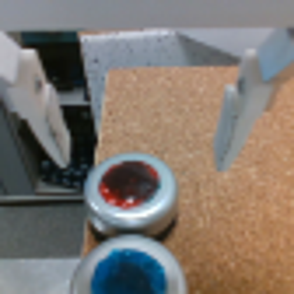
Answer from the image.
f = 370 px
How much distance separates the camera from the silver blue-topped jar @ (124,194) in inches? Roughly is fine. I'd say 10 inches.
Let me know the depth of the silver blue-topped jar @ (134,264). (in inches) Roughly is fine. About 8 inches from the camera.
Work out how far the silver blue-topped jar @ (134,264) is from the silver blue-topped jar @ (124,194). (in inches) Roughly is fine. Just about 2 inches.
